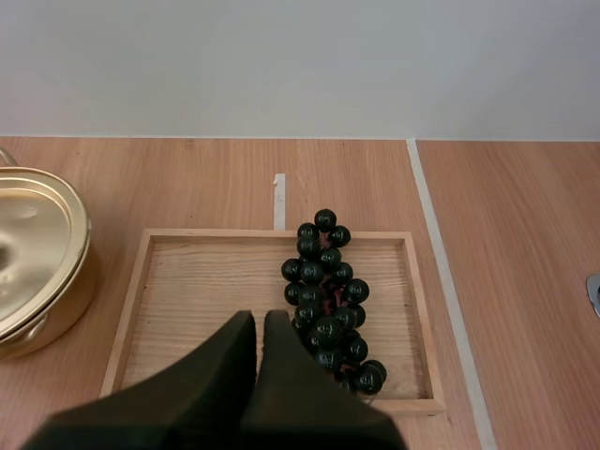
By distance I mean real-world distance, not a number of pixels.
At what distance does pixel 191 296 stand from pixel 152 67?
0.237m

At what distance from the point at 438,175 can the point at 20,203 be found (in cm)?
42.3

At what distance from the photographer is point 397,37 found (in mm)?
350

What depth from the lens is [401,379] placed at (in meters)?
0.300

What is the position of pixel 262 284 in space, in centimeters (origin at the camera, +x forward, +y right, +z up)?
(34.3, -3.8, -5.3)

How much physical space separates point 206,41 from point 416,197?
0.894 ft

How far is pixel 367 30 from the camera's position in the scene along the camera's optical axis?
34.3 centimetres

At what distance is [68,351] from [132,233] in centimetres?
12.3

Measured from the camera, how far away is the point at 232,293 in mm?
337

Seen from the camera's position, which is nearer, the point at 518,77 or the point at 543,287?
the point at 543,287

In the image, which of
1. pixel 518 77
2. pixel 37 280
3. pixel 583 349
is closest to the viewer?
pixel 37 280

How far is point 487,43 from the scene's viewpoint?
357 millimetres

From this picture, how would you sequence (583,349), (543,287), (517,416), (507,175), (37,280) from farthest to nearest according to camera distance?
(507,175) > (543,287) > (583,349) > (517,416) > (37,280)

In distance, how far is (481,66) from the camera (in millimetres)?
378

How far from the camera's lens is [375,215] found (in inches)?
15.70

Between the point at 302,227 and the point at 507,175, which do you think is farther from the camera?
the point at 507,175

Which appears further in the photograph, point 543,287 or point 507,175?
point 507,175

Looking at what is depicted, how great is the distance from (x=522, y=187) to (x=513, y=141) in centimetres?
7.8

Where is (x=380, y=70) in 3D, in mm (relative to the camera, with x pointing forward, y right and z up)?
(381, 81, 165)

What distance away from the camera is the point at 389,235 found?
1.174 ft

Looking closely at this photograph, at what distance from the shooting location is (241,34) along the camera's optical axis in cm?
34.3

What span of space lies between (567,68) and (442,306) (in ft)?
0.944

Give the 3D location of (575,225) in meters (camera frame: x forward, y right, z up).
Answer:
(0.398, 0.300, 0.003)
